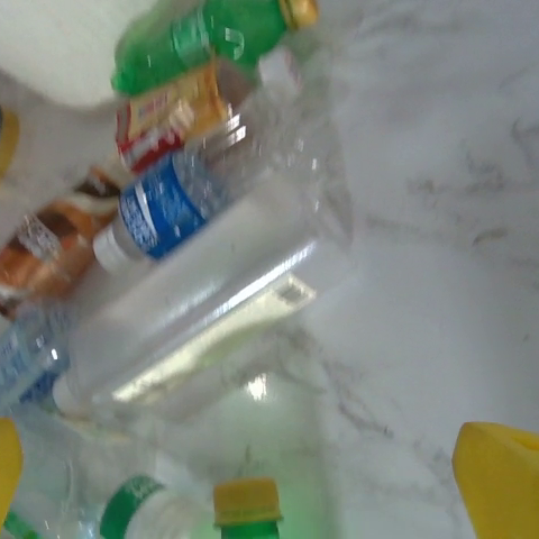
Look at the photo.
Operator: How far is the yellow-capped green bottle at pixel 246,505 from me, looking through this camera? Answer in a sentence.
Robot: The camera depth at the yellow-capped green bottle at pixel 246,505 is 7.6 inches.
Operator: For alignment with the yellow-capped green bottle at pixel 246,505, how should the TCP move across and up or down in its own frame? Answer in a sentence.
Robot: In the plane at right angles to the fingers, the tool must move to align with the yellow-capped green bottle at pixel 246,505 by 0.2 inches to the right and 4.0 inches down.
